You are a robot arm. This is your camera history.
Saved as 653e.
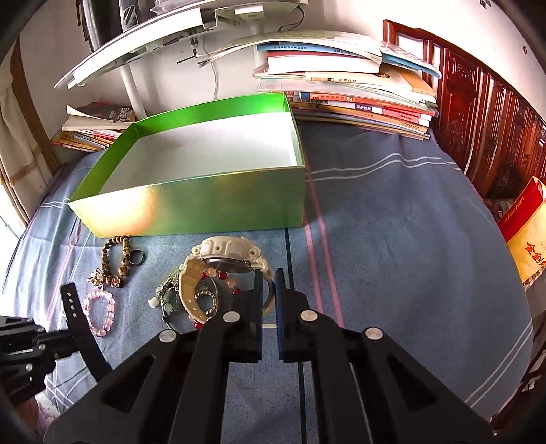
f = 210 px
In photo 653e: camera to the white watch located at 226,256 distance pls Around 12.3 centimeters.
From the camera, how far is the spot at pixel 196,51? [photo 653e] Around 35.4 centimeters.
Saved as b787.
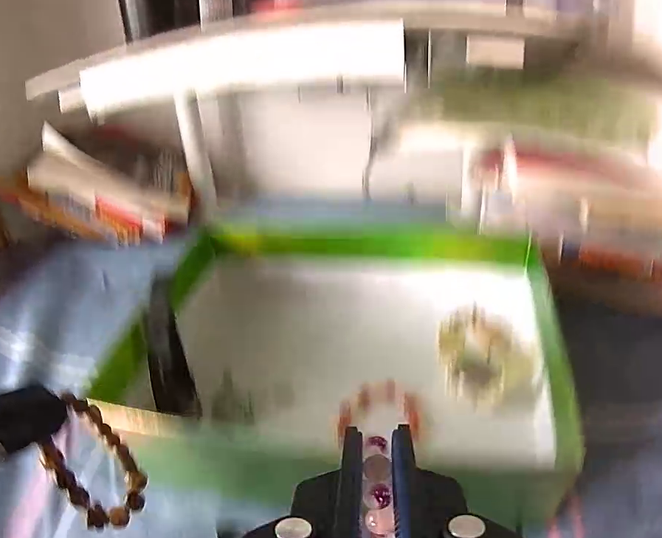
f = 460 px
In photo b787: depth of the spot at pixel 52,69 Around 58.9 centimeters.
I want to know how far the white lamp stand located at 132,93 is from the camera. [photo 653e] Around 38.3 centimeters.
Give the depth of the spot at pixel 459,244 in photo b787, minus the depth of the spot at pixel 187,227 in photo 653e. 14.0 centimeters.
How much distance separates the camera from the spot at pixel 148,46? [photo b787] Around 27.9 centimeters.
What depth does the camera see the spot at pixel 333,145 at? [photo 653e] Around 28.3 centimeters.
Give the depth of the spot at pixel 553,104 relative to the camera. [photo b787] Around 31.2 centimeters.
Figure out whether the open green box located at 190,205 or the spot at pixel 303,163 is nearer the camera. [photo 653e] The spot at pixel 303,163.
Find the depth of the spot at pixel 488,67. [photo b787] Around 42.0 centimeters.
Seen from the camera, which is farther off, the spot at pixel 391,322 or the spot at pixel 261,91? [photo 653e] The spot at pixel 261,91.
